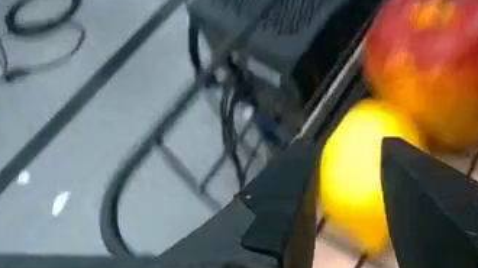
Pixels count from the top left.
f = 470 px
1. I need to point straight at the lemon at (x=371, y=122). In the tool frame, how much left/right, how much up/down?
Shift 0.7 in to the right and 1.3 in down.
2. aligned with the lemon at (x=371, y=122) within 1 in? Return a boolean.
false
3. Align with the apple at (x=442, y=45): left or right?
From what I can see, right.
